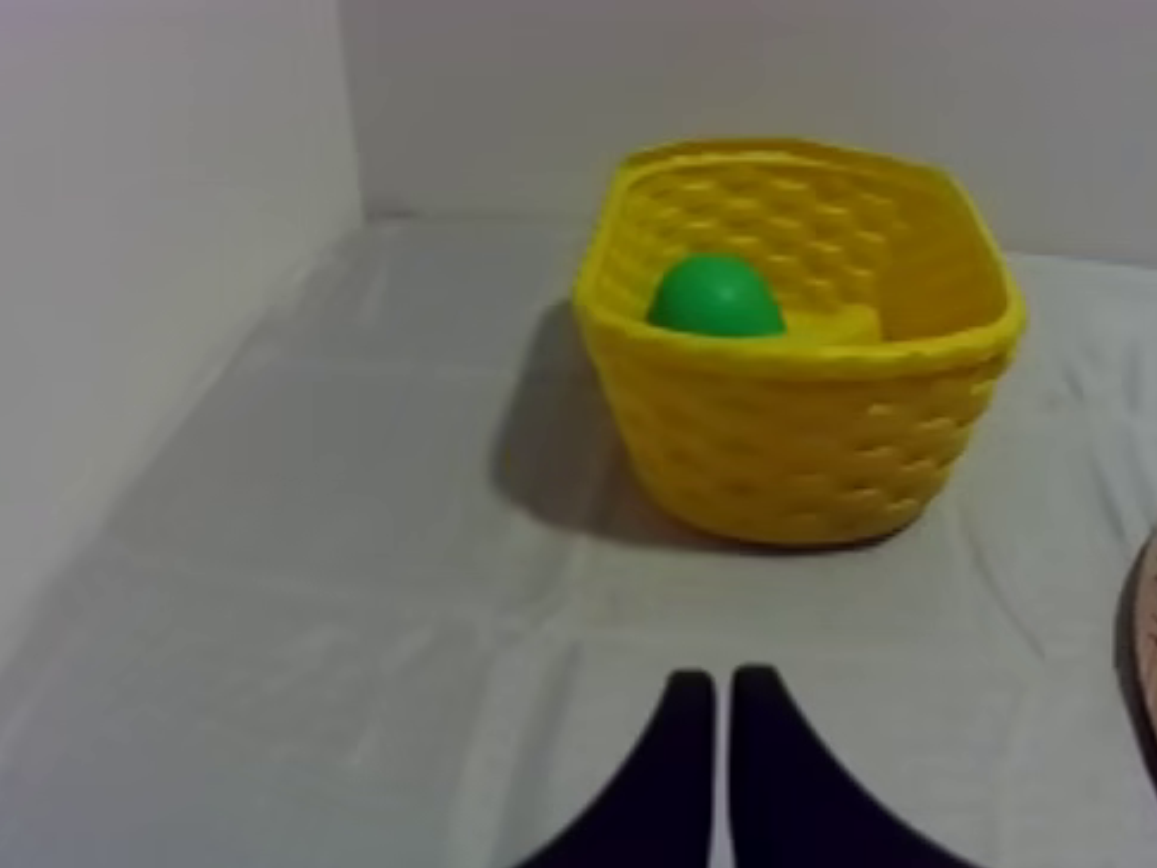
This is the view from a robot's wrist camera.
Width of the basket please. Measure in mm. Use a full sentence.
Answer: Side to side, the width of the basket is about 161mm.
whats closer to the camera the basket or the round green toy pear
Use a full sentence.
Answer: Of the basket and the round green toy pear, the shallower in depth is the basket.
